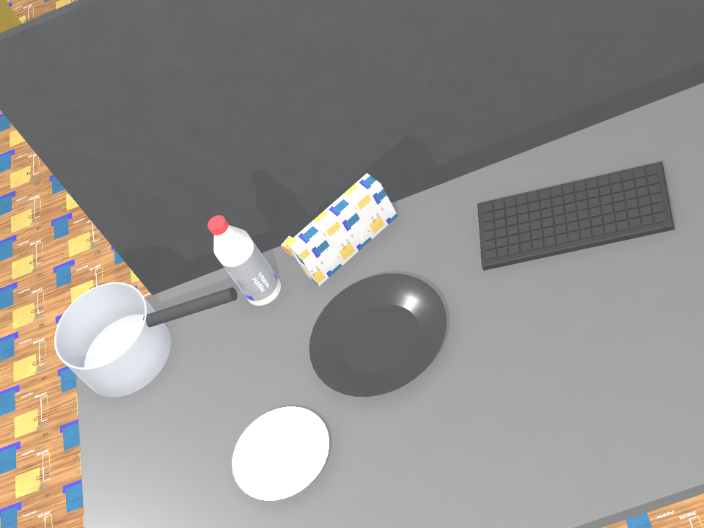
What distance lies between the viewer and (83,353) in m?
2.362

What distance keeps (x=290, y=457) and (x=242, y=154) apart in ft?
2.585

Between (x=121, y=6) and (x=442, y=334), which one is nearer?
(x=442, y=334)

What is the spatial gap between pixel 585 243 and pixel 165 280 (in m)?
1.103

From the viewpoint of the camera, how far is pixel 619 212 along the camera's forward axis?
213.2 cm

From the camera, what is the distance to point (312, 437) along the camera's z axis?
210.0cm

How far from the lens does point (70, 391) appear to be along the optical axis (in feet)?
11.115

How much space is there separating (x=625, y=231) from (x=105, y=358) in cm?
89.8

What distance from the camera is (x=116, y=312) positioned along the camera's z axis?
2.379 m

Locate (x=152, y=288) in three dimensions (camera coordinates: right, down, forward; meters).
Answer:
(-0.424, 0.052, 2.938)

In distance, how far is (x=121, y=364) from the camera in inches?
87.78

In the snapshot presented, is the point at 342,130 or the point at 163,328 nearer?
the point at 163,328

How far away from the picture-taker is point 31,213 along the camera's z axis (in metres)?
3.824

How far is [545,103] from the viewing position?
2.728 m

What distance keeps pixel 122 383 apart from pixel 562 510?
77.4 cm

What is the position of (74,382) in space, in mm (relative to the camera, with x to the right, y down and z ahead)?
(-684, 292, 3400)

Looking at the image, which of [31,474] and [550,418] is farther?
[31,474]
